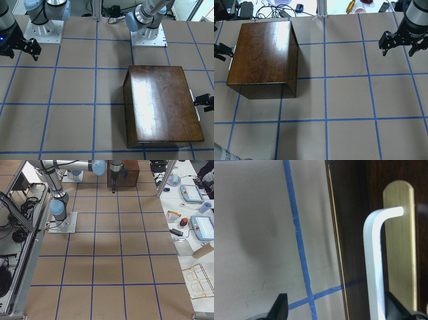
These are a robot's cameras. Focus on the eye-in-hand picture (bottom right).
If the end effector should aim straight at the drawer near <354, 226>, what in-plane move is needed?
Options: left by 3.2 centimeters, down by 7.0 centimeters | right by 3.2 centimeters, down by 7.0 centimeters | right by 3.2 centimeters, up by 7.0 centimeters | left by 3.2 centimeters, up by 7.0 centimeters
right by 3.2 centimeters, up by 7.0 centimeters
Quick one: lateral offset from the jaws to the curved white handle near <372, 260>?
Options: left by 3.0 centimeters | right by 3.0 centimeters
right by 3.0 centimeters
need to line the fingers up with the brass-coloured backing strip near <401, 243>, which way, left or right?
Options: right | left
right
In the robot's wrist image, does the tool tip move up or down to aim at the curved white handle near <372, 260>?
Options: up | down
up
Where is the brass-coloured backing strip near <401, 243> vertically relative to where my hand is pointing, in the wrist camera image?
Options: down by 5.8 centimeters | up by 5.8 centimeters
up by 5.8 centimeters
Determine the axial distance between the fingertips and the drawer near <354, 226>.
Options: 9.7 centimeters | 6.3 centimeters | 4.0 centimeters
6.3 centimeters
